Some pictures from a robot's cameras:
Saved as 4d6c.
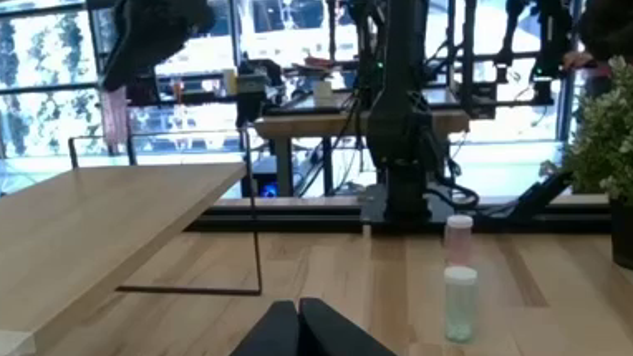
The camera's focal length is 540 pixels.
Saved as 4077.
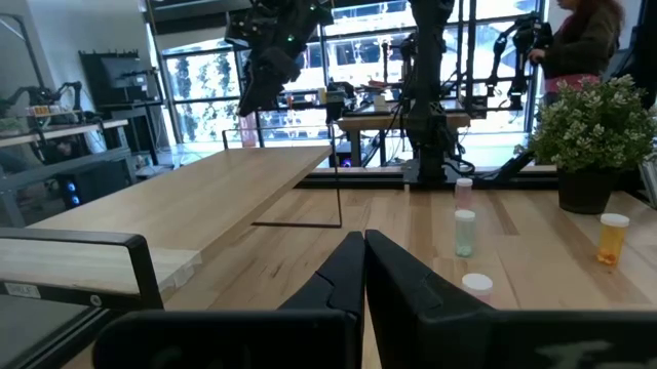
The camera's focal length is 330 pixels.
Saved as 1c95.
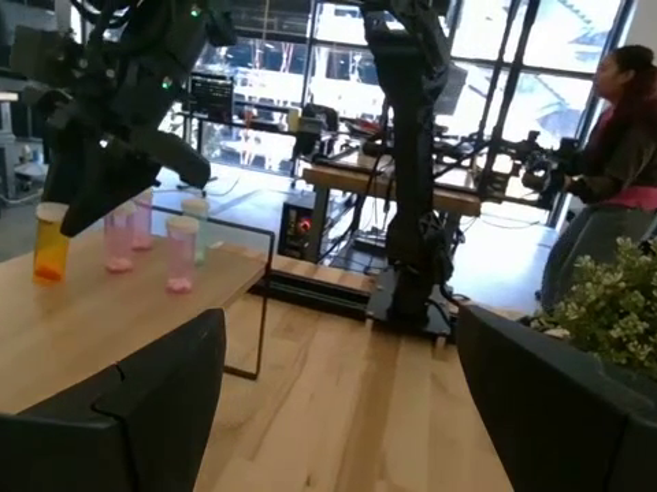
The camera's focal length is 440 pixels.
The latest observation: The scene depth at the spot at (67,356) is 0.26m.
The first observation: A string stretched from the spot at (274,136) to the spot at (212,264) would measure 1.50m.
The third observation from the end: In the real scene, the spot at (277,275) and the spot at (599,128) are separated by 0.37m, point to point.
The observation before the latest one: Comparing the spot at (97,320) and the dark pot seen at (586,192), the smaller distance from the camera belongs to the spot at (97,320).
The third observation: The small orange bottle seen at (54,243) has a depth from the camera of 0.33m.
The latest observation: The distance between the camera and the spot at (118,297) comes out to 0.35m.
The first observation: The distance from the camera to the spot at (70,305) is 0.23m.
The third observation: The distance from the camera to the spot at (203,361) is 0.09m.
